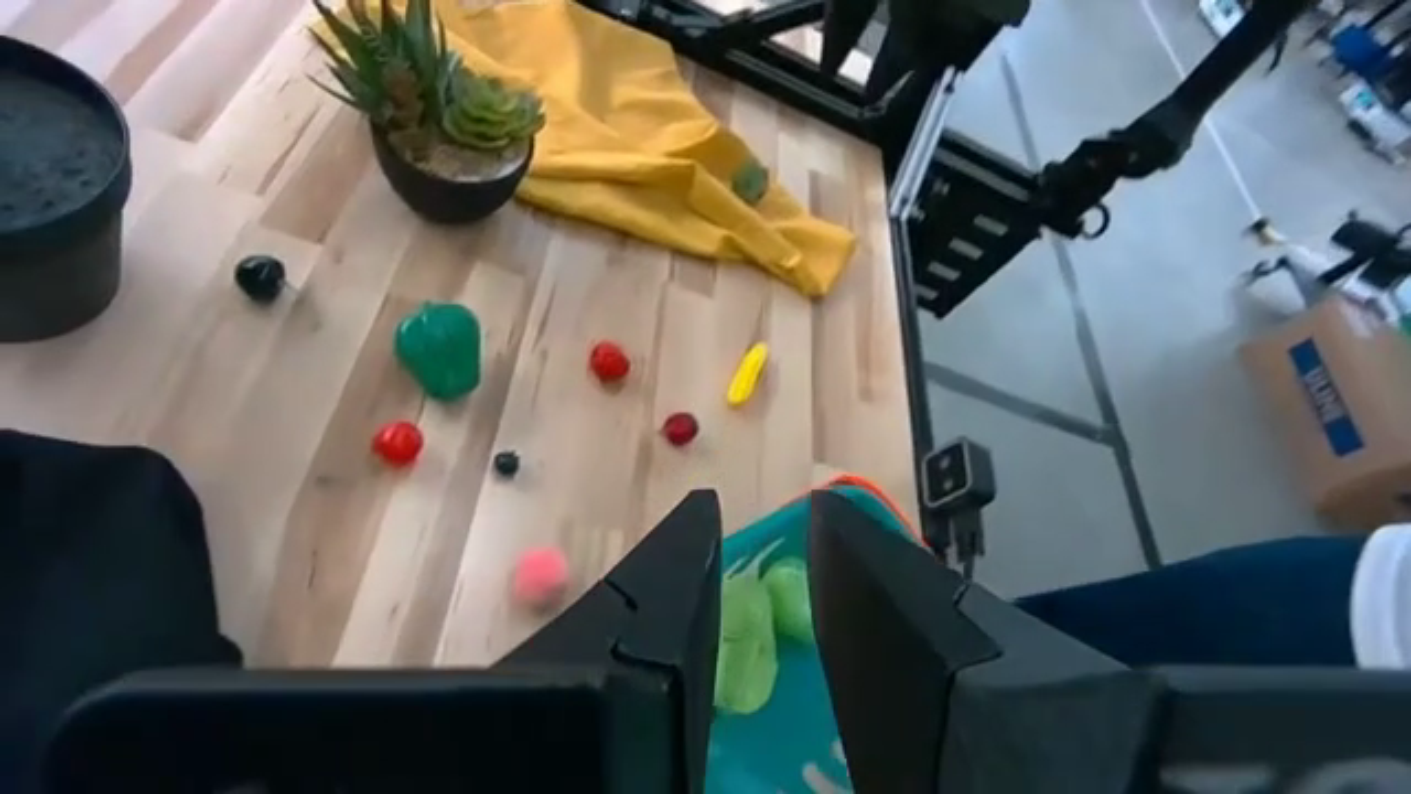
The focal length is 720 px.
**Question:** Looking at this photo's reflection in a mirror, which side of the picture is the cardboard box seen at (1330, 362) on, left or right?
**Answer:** left

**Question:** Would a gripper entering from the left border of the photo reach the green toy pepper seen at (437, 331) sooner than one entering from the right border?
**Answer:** yes

